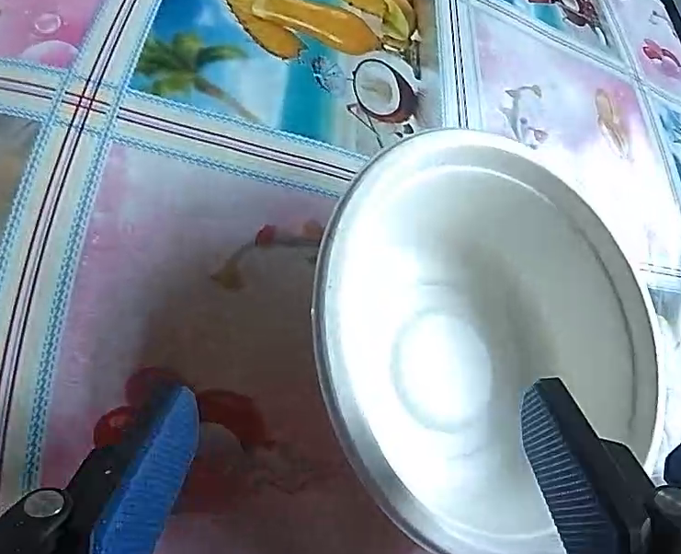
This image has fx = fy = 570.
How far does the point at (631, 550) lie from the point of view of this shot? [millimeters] It's roughly 67 mm from the lens.
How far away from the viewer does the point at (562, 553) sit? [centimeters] It's roughly 12.9 cm from the lens.
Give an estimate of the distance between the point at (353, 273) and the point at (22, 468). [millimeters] Straight line: 99 mm.
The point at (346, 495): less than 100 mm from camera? Nope.
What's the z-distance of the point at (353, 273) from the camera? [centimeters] I'd estimate 13.1 cm.
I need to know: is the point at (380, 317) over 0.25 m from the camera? Nope.
